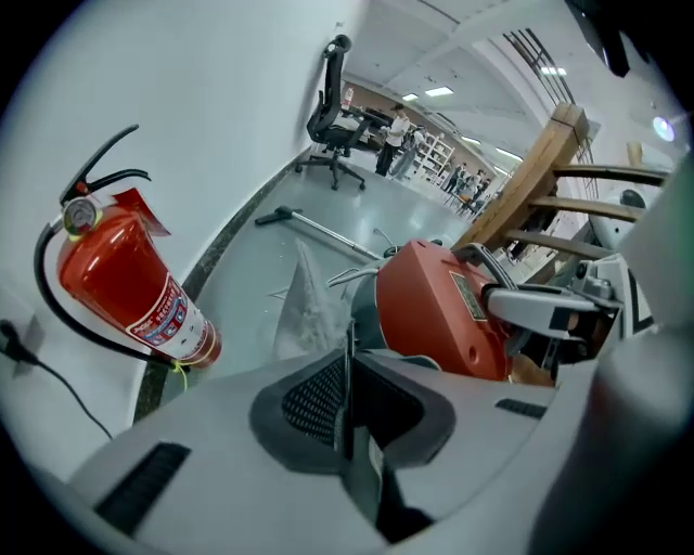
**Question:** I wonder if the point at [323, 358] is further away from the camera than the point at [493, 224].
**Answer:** No

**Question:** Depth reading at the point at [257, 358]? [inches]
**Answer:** 15.2 inches

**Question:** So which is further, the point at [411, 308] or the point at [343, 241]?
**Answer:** The point at [343, 241]

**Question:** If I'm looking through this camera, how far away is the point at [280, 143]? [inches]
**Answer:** 30.7 inches

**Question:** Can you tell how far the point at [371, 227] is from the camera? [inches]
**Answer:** 42.4 inches

